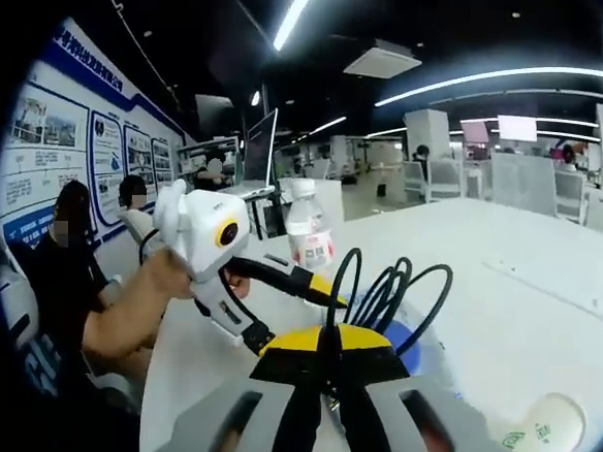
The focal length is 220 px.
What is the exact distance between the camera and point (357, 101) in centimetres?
448.3

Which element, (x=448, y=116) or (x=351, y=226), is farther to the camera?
(x=448, y=116)

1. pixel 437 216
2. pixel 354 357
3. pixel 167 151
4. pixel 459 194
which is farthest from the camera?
pixel 167 151

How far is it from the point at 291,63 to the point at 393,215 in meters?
3.40

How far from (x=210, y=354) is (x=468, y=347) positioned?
311 millimetres

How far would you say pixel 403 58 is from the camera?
2.18 meters

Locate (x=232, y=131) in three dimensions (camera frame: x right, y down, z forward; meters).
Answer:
(-0.525, -0.695, 1.467)

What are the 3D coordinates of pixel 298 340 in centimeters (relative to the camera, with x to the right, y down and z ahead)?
(-0.2, 5.1, 9.0)

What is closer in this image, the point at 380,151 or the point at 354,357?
the point at 354,357

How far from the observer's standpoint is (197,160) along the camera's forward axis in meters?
4.68

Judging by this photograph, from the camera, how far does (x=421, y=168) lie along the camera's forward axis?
112.48 inches

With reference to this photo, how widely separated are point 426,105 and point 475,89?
141.3 centimetres

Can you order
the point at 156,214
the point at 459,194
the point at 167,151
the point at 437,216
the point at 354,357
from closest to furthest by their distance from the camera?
the point at 354,357, the point at 156,214, the point at 437,216, the point at 459,194, the point at 167,151

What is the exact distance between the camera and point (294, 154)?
5.18 meters

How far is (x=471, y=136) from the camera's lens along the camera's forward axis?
8.095ft

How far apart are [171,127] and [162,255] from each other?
5.04 metres

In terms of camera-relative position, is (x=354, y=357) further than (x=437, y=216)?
No

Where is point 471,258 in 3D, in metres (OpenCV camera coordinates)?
(0.335, 0.065, 0.337)

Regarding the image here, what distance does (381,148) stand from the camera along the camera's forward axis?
4636 mm

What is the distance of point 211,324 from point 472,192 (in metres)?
3.48

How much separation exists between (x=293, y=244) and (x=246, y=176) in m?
0.65

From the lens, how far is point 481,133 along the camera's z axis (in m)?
2.24

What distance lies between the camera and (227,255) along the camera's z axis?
19.4 centimetres
